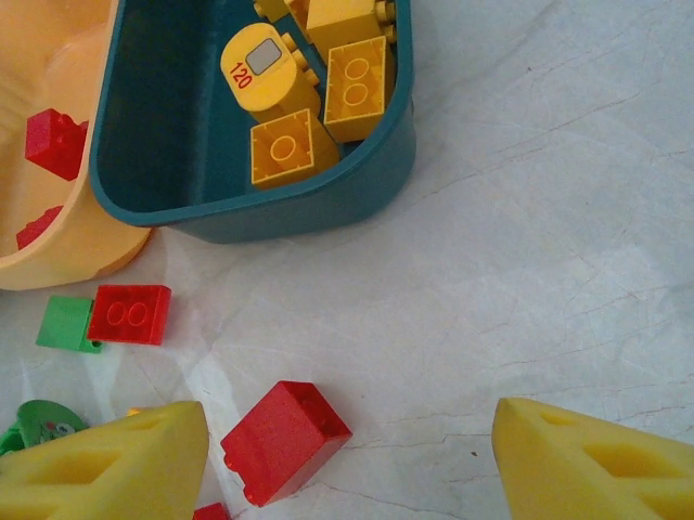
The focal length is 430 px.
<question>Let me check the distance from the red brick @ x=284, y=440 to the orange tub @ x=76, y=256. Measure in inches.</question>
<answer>6.2 inches</answer>
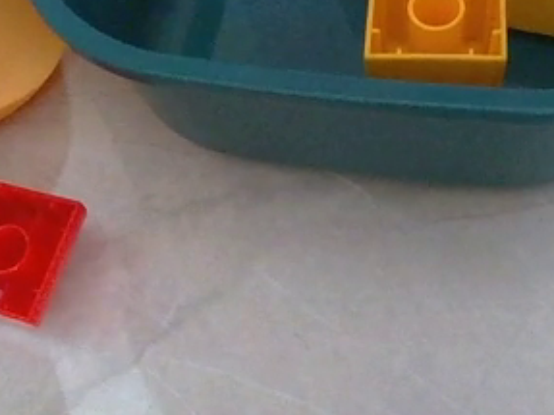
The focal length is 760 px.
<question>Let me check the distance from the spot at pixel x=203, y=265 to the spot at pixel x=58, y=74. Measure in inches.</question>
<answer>3.2 inches</answer>
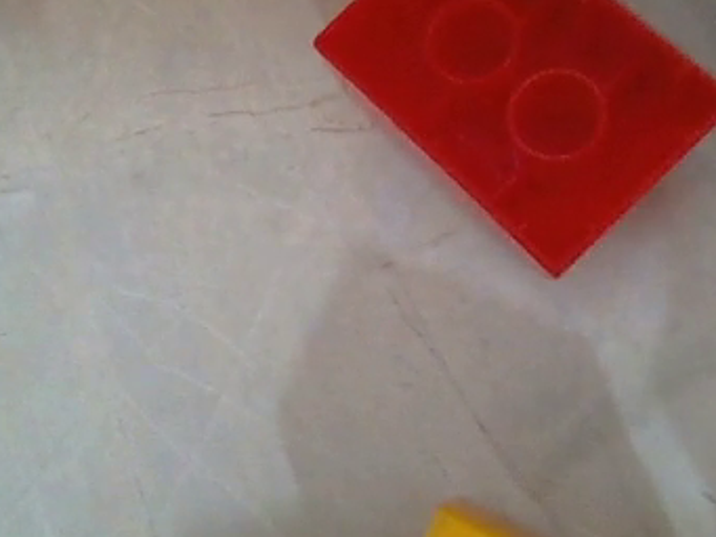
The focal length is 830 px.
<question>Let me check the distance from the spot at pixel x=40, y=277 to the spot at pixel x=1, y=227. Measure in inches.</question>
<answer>0.5 inches</answer>
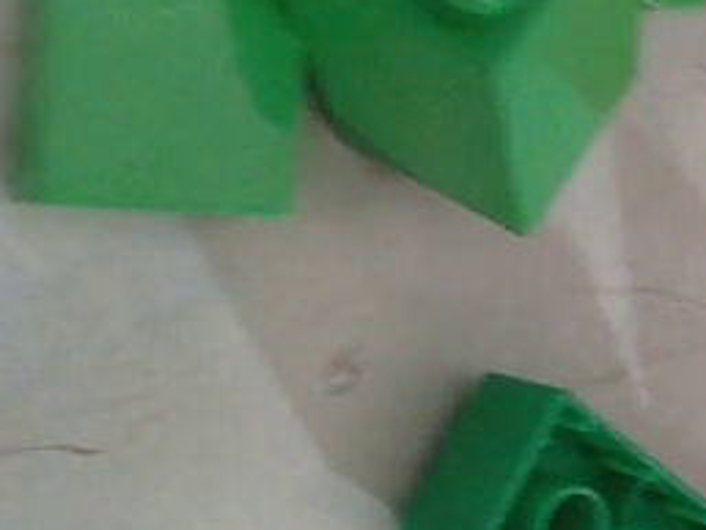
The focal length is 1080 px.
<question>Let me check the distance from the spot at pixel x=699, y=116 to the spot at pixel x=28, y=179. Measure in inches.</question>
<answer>4.7 inches</answer>
